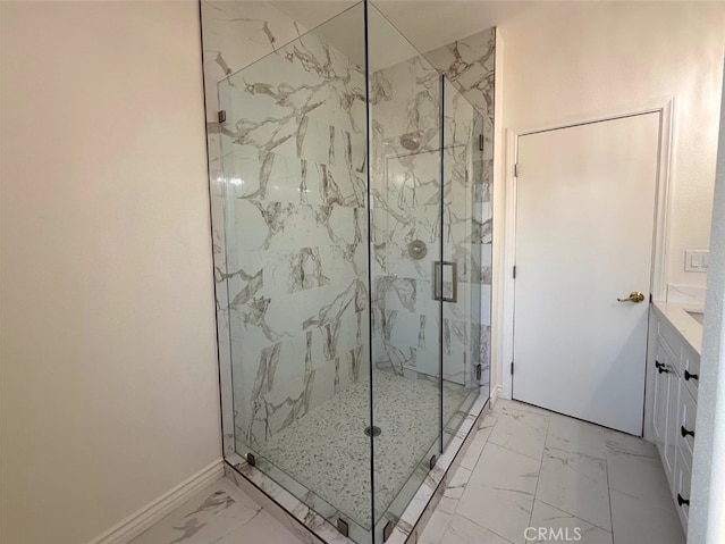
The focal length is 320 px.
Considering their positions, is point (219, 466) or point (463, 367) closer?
point (219, 466)

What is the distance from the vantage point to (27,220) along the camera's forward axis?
1.12 m

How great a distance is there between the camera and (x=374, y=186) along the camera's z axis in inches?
91.0

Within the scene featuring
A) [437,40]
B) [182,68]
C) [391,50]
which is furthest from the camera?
[437,40]

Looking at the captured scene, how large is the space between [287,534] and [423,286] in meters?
1.65

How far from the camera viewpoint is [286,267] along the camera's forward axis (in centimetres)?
208

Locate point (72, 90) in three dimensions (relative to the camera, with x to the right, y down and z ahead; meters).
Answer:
(-1.08, -0.68, 1.20)

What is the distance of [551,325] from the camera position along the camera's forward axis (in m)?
2.29

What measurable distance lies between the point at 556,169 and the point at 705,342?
193 centimetres

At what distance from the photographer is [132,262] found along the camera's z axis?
1386 mm

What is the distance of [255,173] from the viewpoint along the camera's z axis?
6.13ft

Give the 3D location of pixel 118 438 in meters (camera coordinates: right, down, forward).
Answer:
(-1.04, 0.71, 1.37)

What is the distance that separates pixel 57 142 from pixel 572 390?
3.07m

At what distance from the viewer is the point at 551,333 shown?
230 cm

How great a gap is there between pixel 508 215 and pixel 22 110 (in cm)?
259

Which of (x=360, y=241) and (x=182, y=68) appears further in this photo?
(x=360, y=241)

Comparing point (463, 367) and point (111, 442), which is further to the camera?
point (463, 367)

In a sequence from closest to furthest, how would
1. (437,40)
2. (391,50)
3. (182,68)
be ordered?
(182,68), (391,50), (437,40)

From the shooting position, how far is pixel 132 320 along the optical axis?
4.58ft

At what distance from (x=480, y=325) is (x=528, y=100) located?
1634 millimetres

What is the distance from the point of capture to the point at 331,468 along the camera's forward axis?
1.71 meters

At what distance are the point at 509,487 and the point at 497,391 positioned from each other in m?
0.94

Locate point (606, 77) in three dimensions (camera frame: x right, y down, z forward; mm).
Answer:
(1504, -1196, 1989)
